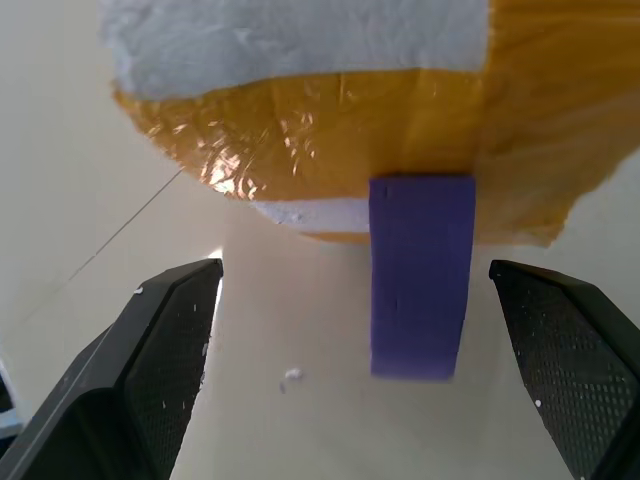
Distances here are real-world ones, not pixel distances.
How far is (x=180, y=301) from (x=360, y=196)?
4.3cm

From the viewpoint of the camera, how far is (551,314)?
0.254ft

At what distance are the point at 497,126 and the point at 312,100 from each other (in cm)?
3.2

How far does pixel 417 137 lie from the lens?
0.227ft

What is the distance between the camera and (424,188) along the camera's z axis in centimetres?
7.3

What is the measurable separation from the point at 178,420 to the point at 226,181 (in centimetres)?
4.9

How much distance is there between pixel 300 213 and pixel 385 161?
0.114ft

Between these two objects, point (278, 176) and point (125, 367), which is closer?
point (125, 367)

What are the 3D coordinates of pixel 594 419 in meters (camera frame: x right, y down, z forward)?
(0.046, 0.030, 0.065)

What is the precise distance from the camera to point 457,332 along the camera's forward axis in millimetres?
82

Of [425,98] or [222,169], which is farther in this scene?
[222,169]

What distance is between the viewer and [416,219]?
0.244 feet

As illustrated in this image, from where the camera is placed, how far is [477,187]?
0.082 meters

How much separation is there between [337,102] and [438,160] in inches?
0.87

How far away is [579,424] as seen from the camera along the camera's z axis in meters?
0.068

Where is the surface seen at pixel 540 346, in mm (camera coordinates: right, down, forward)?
(45, 22, 80)

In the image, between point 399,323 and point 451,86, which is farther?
point 399,323

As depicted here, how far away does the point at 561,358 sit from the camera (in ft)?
0.242

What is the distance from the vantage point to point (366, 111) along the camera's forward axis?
0.064m

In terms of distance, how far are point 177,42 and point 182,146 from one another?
0.063 feet

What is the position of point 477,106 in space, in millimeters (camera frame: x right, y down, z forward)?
(25, -22, 63)
